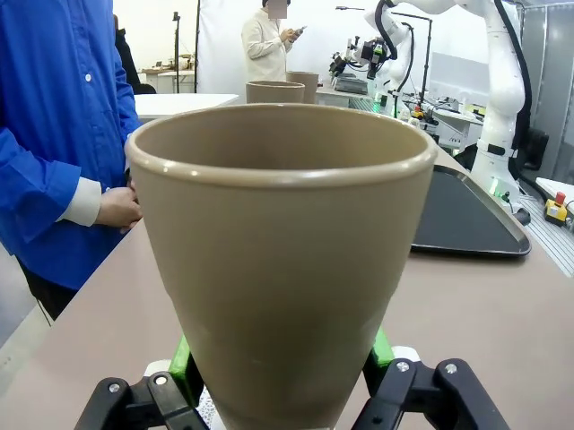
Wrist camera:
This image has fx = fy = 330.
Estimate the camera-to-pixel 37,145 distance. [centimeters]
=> 39.0
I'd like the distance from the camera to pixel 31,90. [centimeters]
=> 35.4
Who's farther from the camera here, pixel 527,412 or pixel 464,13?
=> pixel 464,13
